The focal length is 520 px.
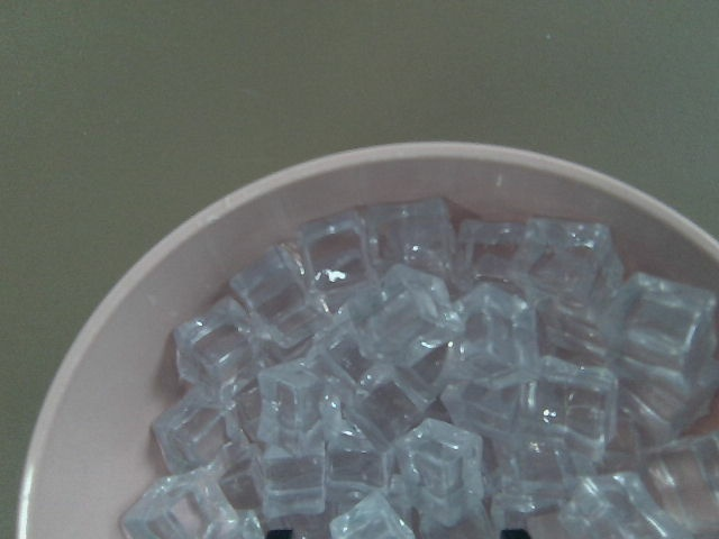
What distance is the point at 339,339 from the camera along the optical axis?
0.162 meters

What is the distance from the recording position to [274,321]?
16.5cm

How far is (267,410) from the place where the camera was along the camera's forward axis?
0.168 m

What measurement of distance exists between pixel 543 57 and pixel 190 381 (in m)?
0.183

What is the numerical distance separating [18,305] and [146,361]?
10.9cm

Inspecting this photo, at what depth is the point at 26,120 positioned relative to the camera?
0.728ft

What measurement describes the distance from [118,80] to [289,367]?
0.147m

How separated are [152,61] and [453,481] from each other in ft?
0.660

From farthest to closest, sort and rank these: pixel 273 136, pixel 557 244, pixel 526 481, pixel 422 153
pixel 273 136, pixel 526 481, pixel 557 244, pixel 422 153

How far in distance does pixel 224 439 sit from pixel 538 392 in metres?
0.101

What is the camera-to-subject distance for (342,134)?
0.216m

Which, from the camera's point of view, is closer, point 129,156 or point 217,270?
point 217,270

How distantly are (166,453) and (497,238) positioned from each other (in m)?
0.126

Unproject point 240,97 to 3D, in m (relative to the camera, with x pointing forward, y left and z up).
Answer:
(0.218, 0.050, 0.073)

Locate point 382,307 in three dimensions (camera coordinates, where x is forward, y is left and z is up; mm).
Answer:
(157, -7, -10)

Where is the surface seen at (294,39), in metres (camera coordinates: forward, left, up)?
(0.216, 0.027, 0.096)

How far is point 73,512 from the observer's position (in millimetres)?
141

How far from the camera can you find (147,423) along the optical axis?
0.168m

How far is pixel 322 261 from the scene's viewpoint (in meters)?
0.161

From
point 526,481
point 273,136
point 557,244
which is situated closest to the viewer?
point 557,244

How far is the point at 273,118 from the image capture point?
0.217 m

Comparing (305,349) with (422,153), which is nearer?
(422,153)
